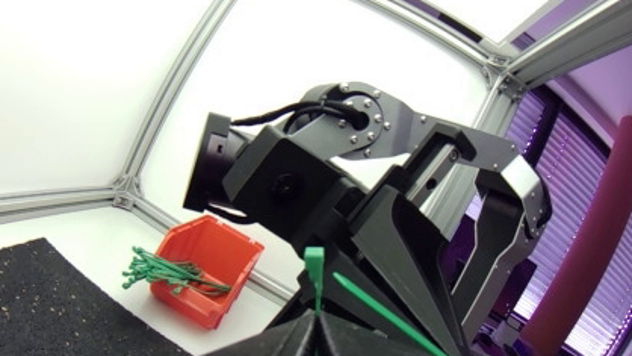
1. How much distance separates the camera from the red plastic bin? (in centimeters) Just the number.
69.4
